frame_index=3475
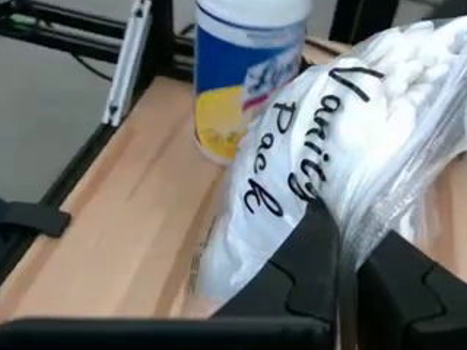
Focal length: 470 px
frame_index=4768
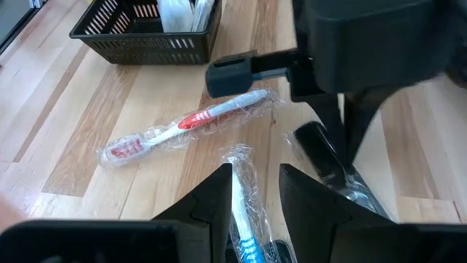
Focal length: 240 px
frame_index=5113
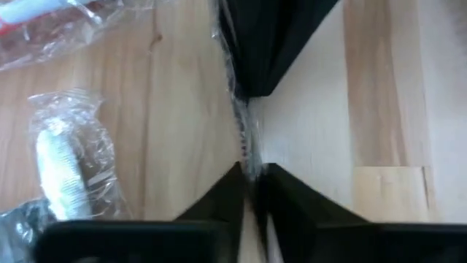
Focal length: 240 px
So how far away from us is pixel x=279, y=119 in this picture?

99 mm

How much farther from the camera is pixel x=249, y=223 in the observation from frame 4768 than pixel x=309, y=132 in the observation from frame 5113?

81 mm

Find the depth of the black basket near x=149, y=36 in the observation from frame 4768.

235 mm

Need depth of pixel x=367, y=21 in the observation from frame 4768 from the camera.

81 mm

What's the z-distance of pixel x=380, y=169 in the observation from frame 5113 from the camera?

99 mm

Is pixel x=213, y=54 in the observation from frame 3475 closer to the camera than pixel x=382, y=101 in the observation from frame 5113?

No

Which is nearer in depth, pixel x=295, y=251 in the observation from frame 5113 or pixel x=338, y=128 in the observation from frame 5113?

Pixel x=295, y=251 in the observation from frame 5113

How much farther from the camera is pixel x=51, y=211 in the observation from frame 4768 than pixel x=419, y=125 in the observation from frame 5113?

107 mm

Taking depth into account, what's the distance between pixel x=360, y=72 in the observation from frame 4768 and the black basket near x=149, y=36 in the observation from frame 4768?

208 mm

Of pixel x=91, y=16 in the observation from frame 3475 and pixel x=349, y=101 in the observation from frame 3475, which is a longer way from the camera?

Pixel x=91, y=16 in the observation from frame 3475

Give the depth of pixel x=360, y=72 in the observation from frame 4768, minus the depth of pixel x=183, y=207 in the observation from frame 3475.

-396 mm

